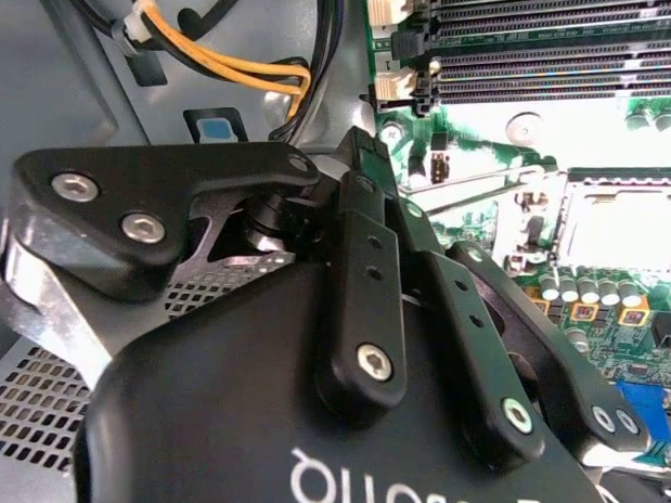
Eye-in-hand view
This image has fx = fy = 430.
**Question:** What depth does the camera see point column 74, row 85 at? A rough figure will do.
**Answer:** Point column 74, row 85 sits about 0.15 m away.

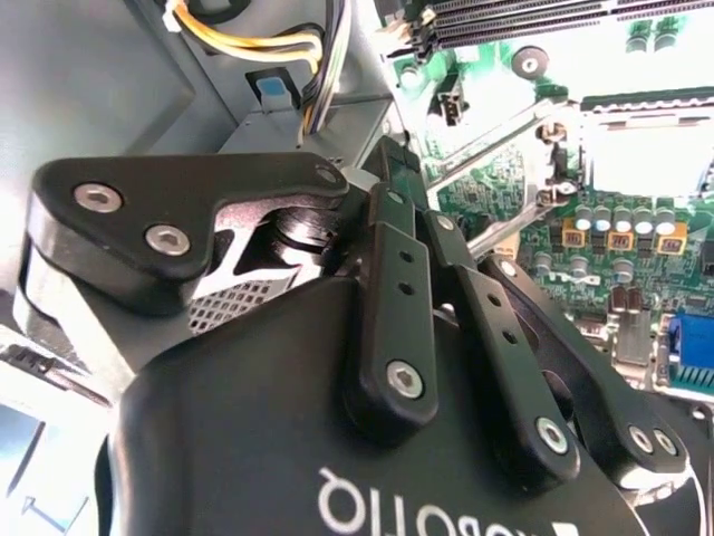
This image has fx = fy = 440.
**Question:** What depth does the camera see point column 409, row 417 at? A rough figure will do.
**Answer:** Point column 409, row 417 sits about 0.06 m away.

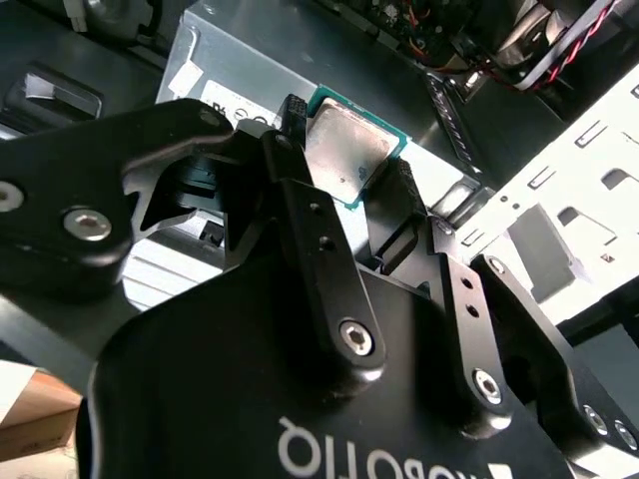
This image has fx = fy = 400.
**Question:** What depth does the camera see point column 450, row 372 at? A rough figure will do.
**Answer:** Point column 450, row 372 sits about 0.08 m away.

